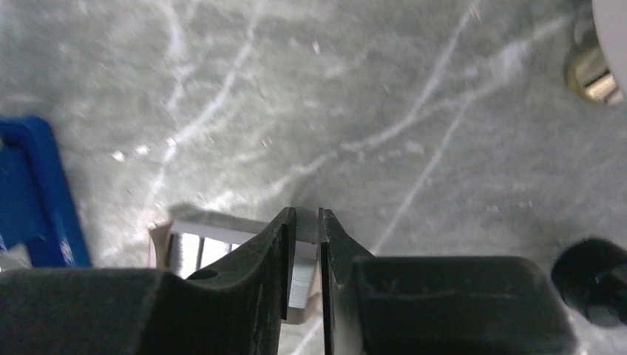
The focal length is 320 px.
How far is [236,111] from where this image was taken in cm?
13.8

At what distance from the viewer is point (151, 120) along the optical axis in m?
0.136

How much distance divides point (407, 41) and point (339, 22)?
0.030 meters

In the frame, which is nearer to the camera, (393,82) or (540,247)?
(393,82)

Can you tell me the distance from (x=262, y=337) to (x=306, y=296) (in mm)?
99

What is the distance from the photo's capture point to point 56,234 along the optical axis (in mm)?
139

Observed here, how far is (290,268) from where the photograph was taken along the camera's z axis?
5.86 inches

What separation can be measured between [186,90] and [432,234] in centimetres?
13.3

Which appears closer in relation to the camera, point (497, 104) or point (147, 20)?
point (147, 20)

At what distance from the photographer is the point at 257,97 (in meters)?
0.137

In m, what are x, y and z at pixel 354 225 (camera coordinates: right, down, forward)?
(0.017, 0.024, 0.158)

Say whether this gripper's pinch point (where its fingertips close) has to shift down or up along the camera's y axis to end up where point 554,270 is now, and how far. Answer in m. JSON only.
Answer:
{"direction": "down", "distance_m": 0.033}

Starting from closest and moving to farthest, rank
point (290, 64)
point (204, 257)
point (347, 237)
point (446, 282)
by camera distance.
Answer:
1. point (446, 282)
2. point (347, 237)
3. point (290, 64)
4. point (204, 257)

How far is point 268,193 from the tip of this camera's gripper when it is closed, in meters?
0.021

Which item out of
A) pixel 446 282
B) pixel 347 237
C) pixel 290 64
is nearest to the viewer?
pixel 446 282

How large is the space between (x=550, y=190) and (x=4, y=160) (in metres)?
0.238

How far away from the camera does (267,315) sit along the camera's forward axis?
0.251ft

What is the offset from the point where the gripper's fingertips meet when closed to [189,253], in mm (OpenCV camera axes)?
(-57, 19, 6)

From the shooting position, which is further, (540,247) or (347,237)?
(540,247)

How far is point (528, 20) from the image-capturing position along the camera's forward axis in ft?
0.445

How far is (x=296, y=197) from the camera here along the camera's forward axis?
0.497 feet

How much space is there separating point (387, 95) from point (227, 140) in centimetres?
7.3

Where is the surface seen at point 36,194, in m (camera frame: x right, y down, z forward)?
(-0.118, 0.008, 0.132)

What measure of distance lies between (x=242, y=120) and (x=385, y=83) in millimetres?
64

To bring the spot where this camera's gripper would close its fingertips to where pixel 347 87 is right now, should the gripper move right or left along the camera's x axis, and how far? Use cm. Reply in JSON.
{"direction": "right", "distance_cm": 1.8}

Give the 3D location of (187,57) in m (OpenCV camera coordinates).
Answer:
(-0.054, -0.049, 0.130)

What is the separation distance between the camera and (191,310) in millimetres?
40
